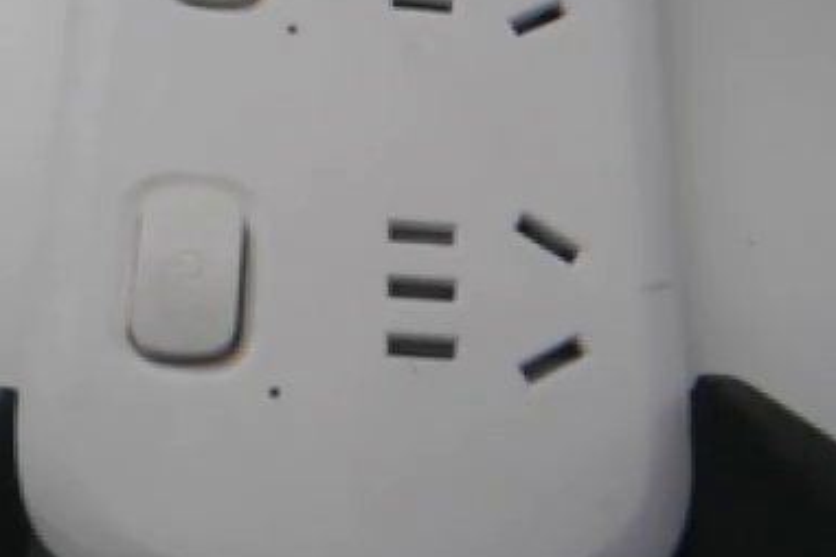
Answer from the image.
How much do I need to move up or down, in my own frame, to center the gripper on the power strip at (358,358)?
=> up: 18 millimetres
